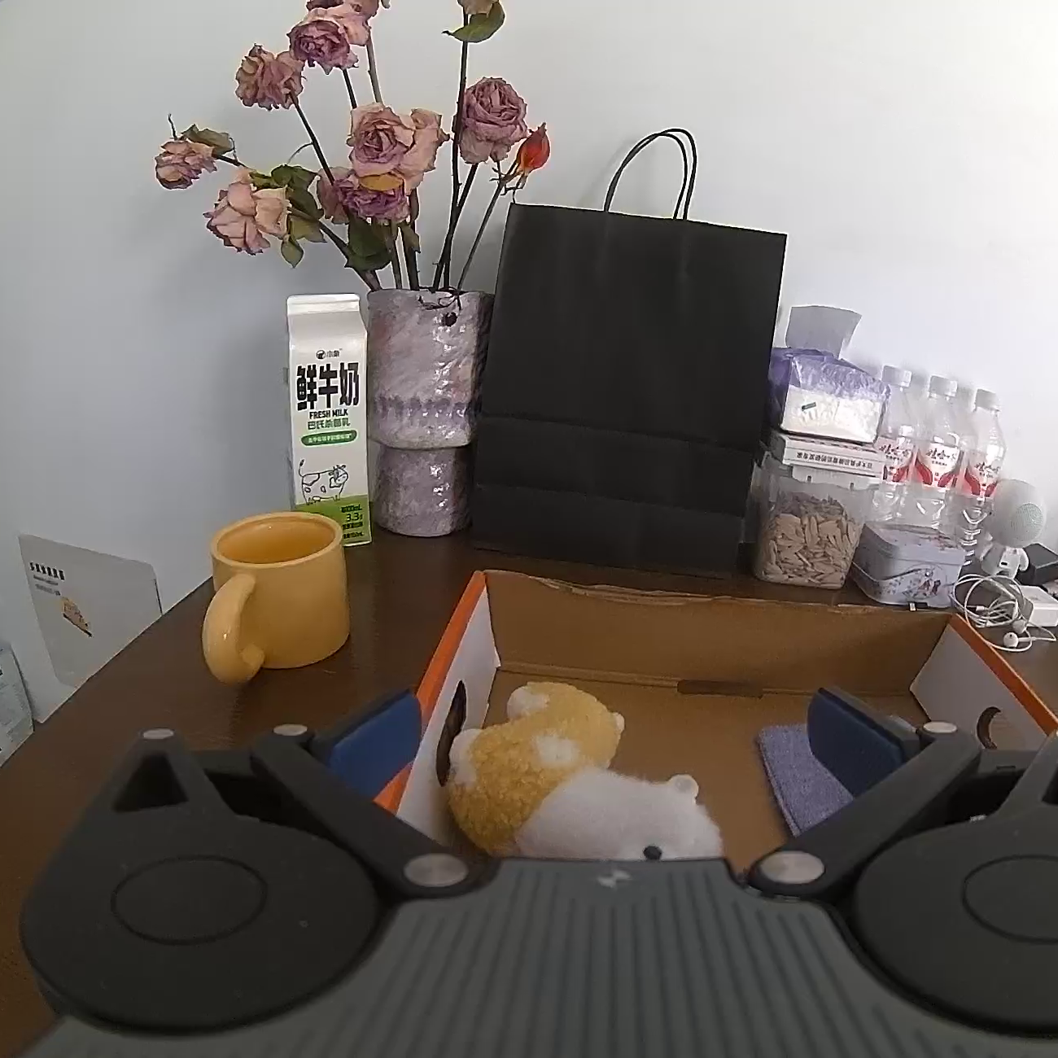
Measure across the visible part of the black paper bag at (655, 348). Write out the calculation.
Real span ≈ 24.8 cm
Edges: (491, 328), (769, 362)
Span in the image = √((769 − 491)² + (362 − 328)²) = 280 px
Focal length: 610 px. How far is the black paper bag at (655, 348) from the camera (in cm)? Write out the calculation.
Distance from the camera = focal length × real span / span in the image = 610 × 24.8 / 280 = 54.0 cm
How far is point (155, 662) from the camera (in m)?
0.32
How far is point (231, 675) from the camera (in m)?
0.30
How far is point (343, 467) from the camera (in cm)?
51.1
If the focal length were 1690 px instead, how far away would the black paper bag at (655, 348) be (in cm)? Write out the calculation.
Distance from the camera = focal length × real span / span in the image = 1690 × 24.8 / 280 = 149.7 cm
